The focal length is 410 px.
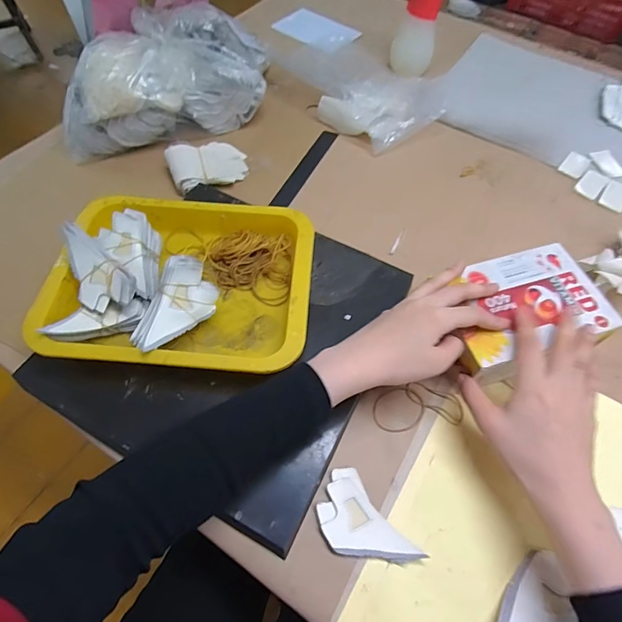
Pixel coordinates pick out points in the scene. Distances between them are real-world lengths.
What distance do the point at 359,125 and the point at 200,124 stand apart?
9.01 inches

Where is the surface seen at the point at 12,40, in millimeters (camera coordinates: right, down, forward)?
(-1189, -1080, 1617)

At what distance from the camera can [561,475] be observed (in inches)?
12.26

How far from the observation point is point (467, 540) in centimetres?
35.5

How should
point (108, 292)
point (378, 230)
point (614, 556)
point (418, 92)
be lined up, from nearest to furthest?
1. point (614, 556)
2. point (108, 292)
3. point (378, 230)
4. point (418, 92)

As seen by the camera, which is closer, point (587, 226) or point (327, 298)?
point (327, 298)

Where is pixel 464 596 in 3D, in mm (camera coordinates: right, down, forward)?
(123, 229, 336)

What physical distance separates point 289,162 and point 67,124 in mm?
290

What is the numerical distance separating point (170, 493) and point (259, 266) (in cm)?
23.7

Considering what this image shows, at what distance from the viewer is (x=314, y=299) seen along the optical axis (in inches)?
17.60

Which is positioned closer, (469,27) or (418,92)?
(418,92)

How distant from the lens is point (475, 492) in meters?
0.373

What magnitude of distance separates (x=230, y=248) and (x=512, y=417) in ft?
1.048

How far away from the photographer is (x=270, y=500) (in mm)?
345

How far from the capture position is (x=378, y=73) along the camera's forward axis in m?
0.687

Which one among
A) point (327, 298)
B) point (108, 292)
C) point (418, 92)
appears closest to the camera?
point (108, 292)

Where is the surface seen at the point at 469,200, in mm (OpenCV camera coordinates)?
(213, -148, 550)

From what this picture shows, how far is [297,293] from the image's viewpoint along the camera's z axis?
1.316ft

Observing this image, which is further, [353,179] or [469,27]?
[469,27]

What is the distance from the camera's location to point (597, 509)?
0.300 m

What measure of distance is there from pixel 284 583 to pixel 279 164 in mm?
489

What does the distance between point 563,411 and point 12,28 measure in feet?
7.325

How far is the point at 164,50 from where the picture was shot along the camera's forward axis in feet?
1.723
